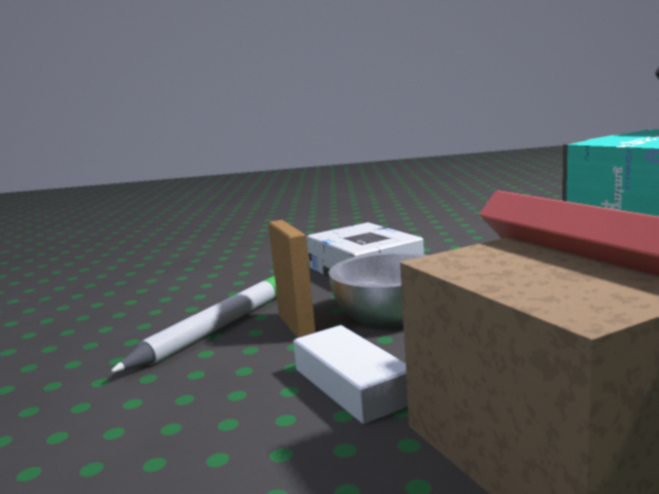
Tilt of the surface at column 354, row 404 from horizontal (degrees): 90°
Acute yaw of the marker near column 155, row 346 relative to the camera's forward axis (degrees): 34°
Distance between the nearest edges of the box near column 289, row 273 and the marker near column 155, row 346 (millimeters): 15 millimetres
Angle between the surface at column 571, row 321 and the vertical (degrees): 90°
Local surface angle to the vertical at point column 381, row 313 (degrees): 24°
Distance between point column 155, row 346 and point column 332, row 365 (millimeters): 92 millimetres
